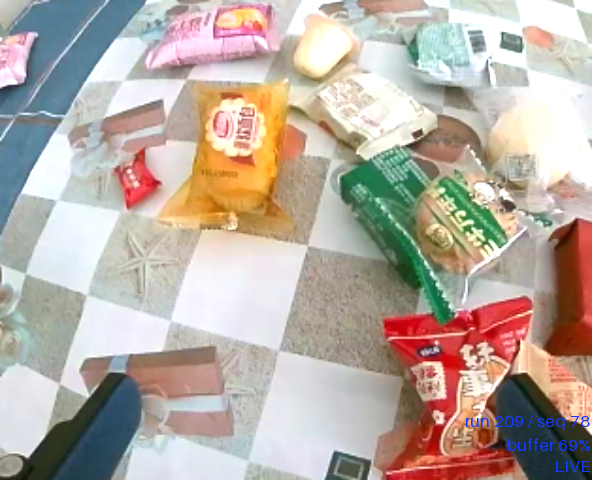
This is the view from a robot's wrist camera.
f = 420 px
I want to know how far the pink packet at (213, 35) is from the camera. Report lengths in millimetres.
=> About 285 millimetres.
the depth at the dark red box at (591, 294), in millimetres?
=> Estimated at 171 millimetres.
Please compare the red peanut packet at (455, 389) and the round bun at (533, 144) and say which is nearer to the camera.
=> Should be the red peanut packet.
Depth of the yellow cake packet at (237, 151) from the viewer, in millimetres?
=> The depth is 222 millimetres.
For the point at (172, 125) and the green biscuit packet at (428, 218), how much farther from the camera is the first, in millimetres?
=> Depth difference is 111 millimetres.
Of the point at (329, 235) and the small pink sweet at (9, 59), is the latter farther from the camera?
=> Yes.
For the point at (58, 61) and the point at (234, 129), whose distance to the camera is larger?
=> The point at (58, 61) is the farther one.
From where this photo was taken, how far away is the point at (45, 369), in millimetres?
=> Around 226 millimetres.
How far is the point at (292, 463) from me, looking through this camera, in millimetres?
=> 185 millimetres or so.
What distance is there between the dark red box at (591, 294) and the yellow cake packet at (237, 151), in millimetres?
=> I'd say 201 millimetres.
